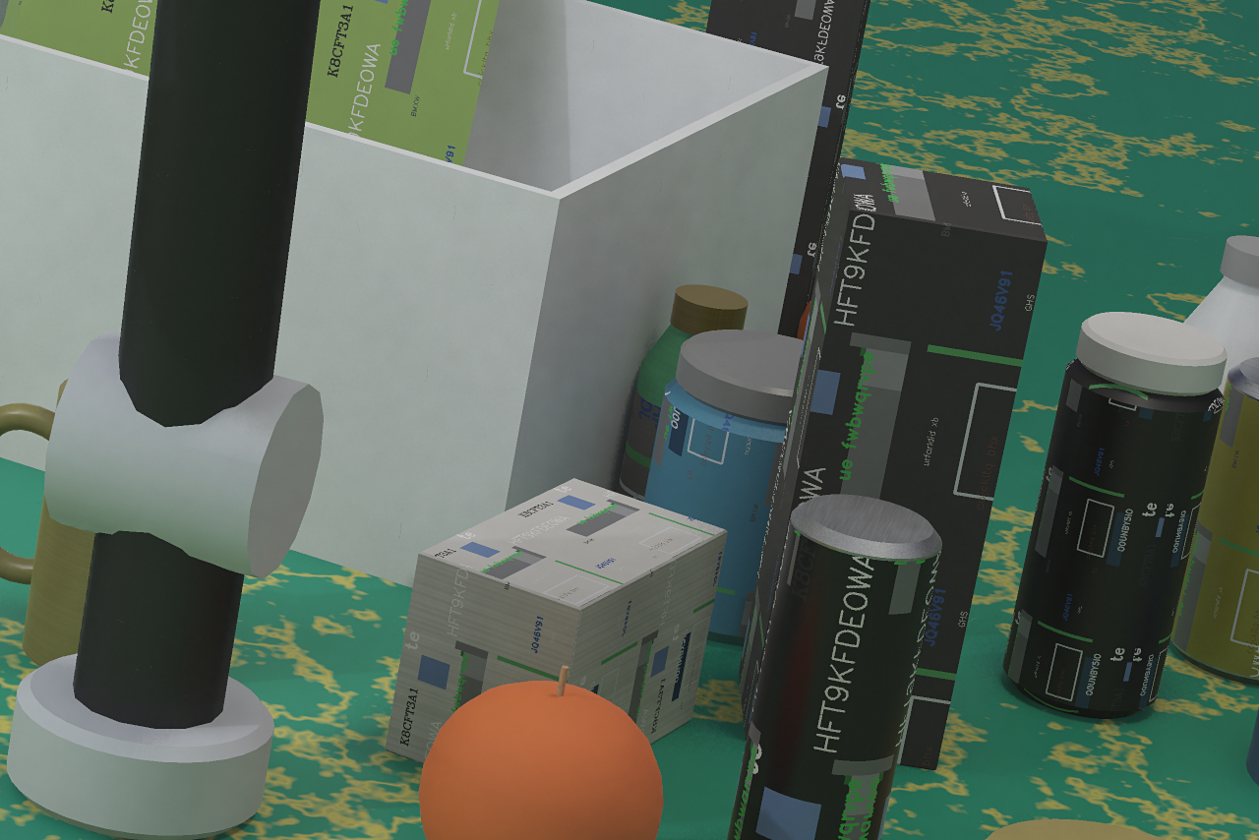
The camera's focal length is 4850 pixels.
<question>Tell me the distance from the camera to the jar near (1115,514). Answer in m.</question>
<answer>1.87</answer>
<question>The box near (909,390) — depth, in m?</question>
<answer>1.77</answer>
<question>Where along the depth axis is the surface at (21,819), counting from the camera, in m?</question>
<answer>1.64</answer>
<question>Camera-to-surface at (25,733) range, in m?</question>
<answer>1.64</answer>
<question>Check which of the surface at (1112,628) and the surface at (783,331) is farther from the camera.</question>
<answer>surface at (783,331)</answer>
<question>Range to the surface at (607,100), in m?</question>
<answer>2.15</answer>
